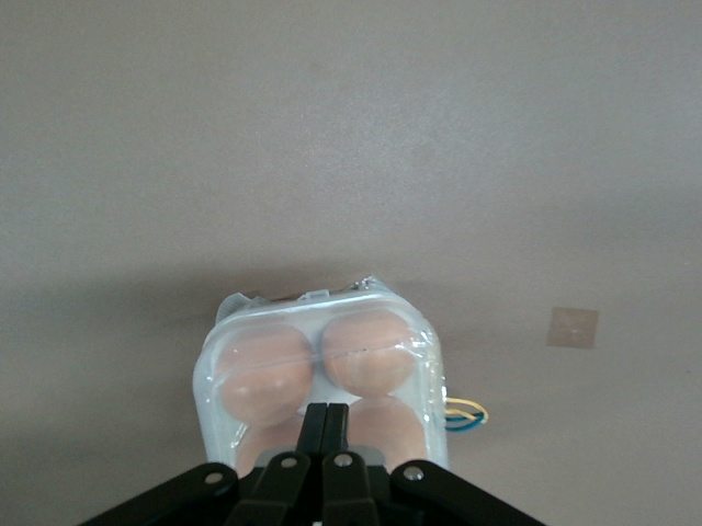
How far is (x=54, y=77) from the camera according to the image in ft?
0.66

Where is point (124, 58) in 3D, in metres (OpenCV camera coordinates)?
(-0.111, -0.101, 0.203)

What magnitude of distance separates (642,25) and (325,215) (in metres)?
0.20

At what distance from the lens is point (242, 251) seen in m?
0.22

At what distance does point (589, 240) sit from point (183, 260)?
0.734 feet

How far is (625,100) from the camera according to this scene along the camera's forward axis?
0.774ft

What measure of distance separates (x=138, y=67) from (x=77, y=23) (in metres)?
0.03

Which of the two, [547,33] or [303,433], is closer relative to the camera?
[303,433]

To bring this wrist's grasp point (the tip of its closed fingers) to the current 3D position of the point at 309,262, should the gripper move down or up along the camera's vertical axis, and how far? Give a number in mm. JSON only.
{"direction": "up", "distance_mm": 65}

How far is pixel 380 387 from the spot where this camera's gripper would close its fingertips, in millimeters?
28

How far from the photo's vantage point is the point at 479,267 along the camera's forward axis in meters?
0.24

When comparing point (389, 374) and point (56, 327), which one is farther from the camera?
point (56, 327)

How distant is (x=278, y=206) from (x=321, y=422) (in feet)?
0.38

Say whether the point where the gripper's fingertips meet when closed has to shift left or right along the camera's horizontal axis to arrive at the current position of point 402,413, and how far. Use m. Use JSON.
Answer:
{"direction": "right", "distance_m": 0.031}

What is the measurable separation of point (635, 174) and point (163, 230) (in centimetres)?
26.1

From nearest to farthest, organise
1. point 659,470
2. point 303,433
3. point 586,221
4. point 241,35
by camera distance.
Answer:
point 303,433
point 241,35
point 586,221
point 659,470

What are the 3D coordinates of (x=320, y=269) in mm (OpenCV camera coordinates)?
(-18, 1, 225)

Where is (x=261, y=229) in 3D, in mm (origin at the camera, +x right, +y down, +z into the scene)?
(-48, -20, 220)

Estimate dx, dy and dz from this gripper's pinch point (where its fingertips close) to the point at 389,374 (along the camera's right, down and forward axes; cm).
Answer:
(2.5, -1.8, 1.2)

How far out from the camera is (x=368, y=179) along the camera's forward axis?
0.733 feet

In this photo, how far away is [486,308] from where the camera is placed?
239mm

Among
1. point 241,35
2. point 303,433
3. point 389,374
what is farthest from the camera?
point 241,35

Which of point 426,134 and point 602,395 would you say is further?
point 602,395

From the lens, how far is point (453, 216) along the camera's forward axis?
23.1 cm

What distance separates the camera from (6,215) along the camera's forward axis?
204 millimetres

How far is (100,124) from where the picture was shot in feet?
0.67

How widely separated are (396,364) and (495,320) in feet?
0.30
